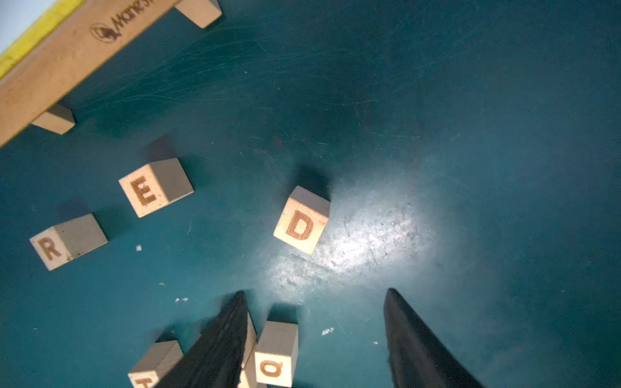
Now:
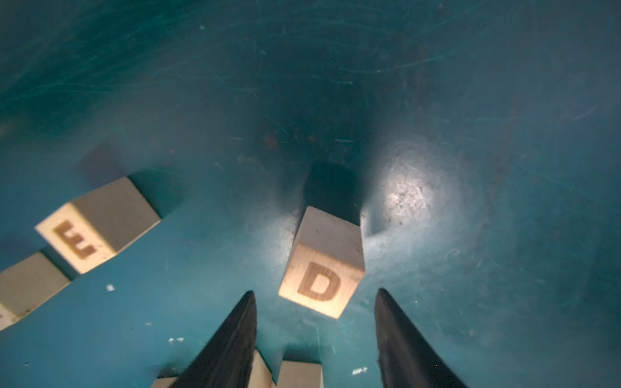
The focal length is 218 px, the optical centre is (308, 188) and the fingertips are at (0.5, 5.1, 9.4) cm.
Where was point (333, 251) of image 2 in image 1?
[310, 205]
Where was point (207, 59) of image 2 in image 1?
[245, 89]
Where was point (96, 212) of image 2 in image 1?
[160, 173]
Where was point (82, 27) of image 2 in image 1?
[174, 65]
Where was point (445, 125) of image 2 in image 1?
[381, 138]
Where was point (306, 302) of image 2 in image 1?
[290, 241]
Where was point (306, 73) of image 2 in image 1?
[302, 102]
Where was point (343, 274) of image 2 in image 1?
[315, 219]
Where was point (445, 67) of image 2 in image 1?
[379, 105]
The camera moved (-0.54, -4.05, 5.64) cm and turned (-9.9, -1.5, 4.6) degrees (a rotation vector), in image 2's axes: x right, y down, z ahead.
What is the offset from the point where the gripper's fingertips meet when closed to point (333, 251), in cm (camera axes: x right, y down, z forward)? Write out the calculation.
Match in image 1: (310, 205)
Lens distortion: small
With the camera's turn undone = (310, 205) rotated by (9.9, 1.5, -4.6) degrees = (316, 167)
Disparity in y = 167 - 251 = -84 px
Pixels from centre = 167 - 188 = -21 px
Depth = (focal length * move down - pixels from centre * move ahead) / disparity = (218 * (-4.05) - (-21) * 5.64) / (-84) = (-882.9 - (-118.44)) / (-84) = -764.46 / (-84) = 9.1 cm
Right of the camera: about 1.0 cm
Down from the camera: about 2.4 cm
Offset = (right, down, depth) - fingertips = (1.0, 2.4, 9.1) - (0.5, 5.1, 9.4) = (0.5, -2.7, -0.3) cm
Is that point where the fingertips would close? no
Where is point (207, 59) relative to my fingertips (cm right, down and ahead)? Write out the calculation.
Match in image 1: (245, 89)
Lens distortion: small, but non-square pixels can throw off triangulation
Depth: about 9.7 cm
Right of the camera: about -4.5 cm
Down from the camera: about -5.3 cm
Offset = (right, down, depth) - fingertips = (-4.5, -5.3, 9.7) - (0.5, 5.1, 9.4) = (-5.0, -10.4, 0.3) cm
Is that point where the fingertips would close? no
